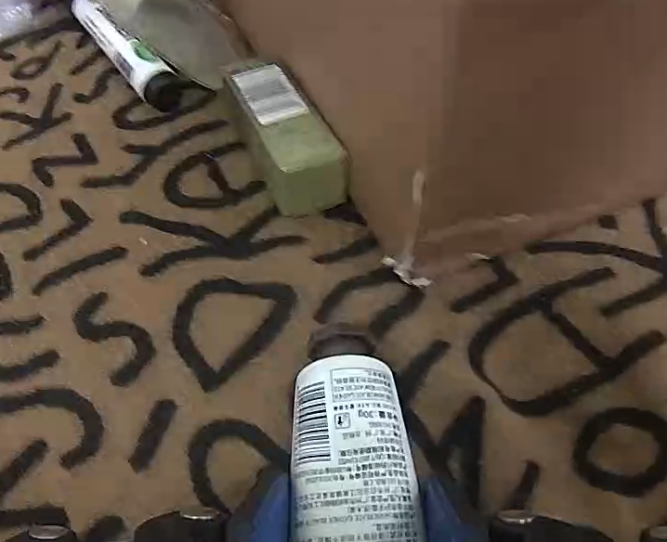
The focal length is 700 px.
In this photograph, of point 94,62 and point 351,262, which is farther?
point 94,62

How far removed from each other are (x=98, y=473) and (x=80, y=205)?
10.2cm

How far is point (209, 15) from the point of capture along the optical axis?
0.946 feet

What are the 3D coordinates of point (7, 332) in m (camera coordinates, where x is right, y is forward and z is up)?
(-0.099, 0.192, -0.017)

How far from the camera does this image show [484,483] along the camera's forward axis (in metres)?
0.16

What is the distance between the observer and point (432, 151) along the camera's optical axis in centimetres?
17.1

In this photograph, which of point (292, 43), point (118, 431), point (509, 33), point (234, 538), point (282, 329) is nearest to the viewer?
point (234, 538)

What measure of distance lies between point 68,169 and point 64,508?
0.13 meters

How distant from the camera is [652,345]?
0.19m

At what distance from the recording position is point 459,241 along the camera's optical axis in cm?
20.7

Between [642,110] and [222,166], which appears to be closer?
[642,110]

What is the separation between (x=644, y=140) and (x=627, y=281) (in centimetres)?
4.7

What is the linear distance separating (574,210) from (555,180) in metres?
0.03

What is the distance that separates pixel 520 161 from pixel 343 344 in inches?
2.82

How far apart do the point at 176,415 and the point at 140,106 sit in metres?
0.14

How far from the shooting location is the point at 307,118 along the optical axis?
0.749 feet

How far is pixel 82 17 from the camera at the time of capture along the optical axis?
0.29 meters

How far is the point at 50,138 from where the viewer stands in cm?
25.3

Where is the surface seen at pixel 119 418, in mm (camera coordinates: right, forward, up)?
(-57, 175, -39)

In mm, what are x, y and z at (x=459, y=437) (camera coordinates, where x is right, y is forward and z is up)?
(32, 172, -43)

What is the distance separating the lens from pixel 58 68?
0.28 m

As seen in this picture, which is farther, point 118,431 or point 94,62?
point 94,62

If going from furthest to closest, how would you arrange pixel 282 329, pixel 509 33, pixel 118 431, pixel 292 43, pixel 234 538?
pixel 292 43 → pixel 282 329 → pixel 118 431 → pixel 509 33 → pixel 234 538
